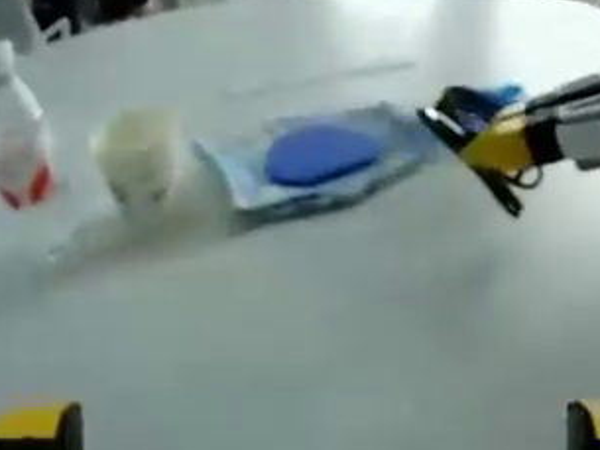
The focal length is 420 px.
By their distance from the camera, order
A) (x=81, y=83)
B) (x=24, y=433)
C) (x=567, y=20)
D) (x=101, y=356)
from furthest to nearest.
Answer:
(x=567, y=20), (x=81, y=83), (x=101, y=356), (x=24, y=433)

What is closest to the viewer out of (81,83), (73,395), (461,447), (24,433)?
(24,433)

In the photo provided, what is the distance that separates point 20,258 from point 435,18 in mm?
899

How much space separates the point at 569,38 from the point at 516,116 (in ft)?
3.064

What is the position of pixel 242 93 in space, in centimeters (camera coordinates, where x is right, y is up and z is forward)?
(-7.3, 16.6, 50.6)

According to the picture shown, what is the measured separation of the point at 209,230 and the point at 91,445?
183 mm

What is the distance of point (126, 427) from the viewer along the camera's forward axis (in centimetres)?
20.2

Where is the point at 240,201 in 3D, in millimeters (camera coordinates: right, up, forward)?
(-45, 18, 318)

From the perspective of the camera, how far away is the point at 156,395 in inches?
8.60

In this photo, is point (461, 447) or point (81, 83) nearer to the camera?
point (461, 447)

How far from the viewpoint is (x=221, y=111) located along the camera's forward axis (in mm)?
473

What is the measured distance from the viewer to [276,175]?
0.352 meters

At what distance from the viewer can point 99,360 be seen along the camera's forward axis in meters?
0.234

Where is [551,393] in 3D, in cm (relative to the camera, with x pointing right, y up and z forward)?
(15.2, -10.3, 20.5)

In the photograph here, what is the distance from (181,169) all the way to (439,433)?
31.2 centimetres

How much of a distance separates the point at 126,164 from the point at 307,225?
143mm

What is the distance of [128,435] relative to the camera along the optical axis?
199mm

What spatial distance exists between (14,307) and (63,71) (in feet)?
1.816

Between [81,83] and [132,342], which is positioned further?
[81,83]

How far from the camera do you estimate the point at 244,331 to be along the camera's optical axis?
0.253 meters

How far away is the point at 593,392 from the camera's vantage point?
0.201 metres

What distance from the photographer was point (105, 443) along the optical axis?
0.634 ft

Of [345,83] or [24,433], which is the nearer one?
[24,433]
